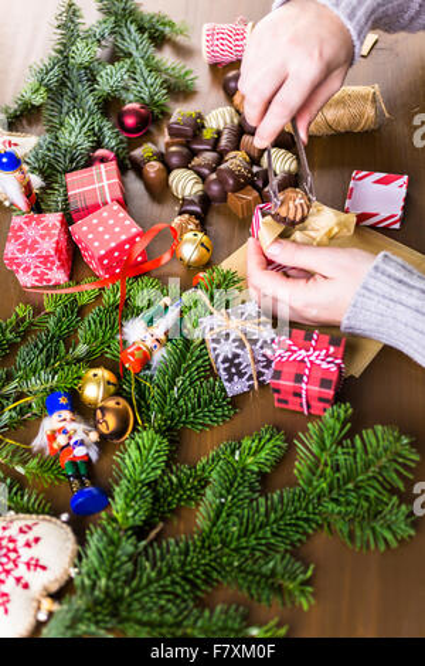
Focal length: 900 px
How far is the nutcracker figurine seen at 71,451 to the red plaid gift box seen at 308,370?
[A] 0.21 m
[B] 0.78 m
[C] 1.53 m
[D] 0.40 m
A
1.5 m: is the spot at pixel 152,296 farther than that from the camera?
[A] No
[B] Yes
A
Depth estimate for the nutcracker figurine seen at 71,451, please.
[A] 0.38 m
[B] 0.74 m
B
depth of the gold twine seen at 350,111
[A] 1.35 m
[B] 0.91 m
B
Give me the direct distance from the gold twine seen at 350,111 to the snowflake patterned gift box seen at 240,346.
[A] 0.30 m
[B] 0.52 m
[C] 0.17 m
A
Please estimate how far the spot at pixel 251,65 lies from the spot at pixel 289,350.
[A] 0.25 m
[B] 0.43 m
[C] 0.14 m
A
